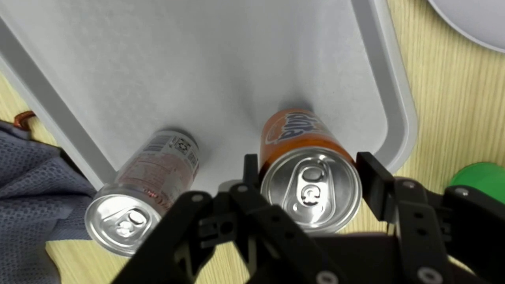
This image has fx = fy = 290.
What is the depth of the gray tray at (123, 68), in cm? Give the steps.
Physical span: about 33.5 cm
Edge pixels: (21, 96), (411, 96)
Apparent span = 411 - 21 = 390 px
Depth = focal length * physical span / apparent span = 290 * 33.5 / 390 = 24.9 cm
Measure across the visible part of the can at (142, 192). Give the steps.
Physical span: about 11.0 cm
Edge pixels: (98, 243), (189, 138)
Apparent span = sqrt((189 - 98)^2 + (243 - 138)^2) = 139 px
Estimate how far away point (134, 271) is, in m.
0.078
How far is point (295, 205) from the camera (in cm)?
15.6
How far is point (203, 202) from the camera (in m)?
0.111
